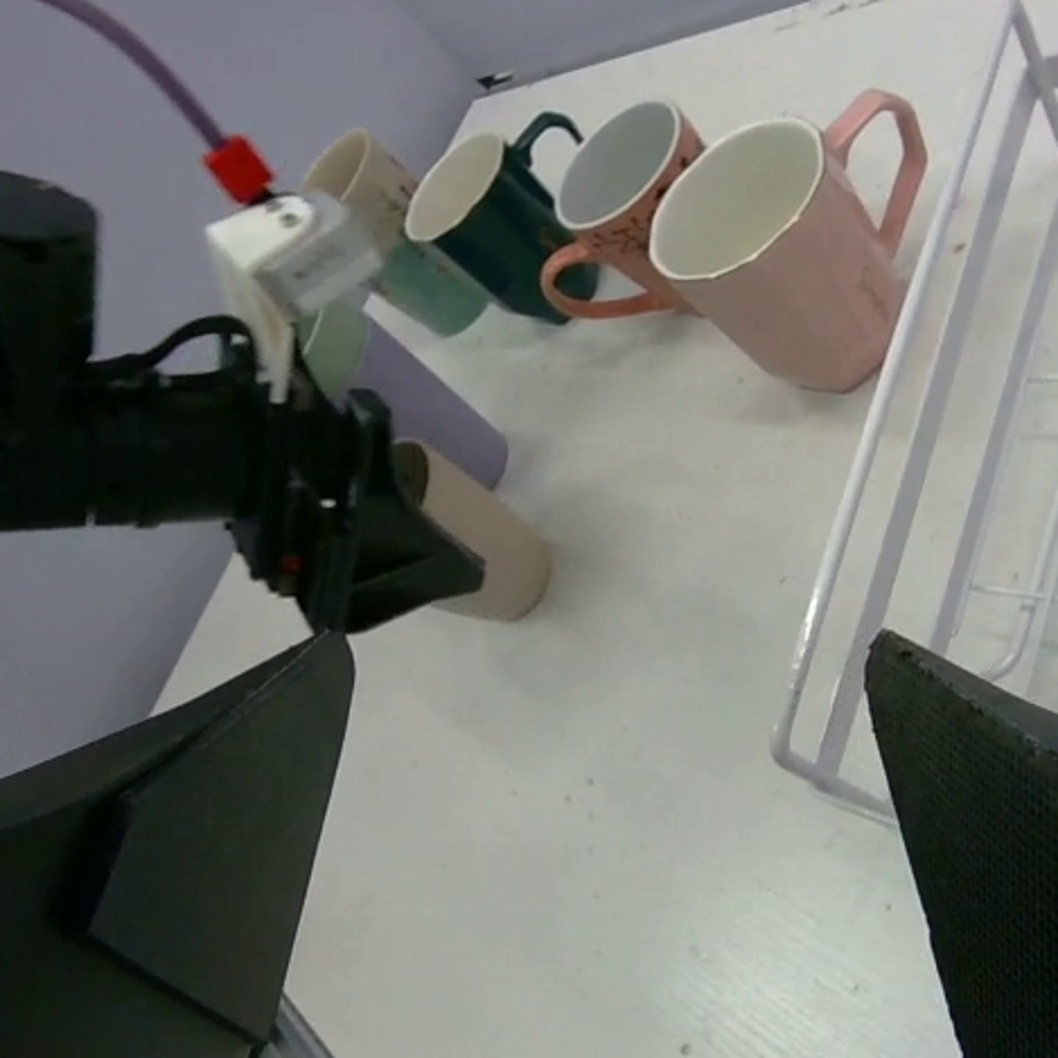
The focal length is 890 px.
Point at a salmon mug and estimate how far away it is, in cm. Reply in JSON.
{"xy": [725, 235], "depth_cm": 40.5}
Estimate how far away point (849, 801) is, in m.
0.24
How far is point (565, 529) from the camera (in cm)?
51.8
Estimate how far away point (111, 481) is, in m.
0.31
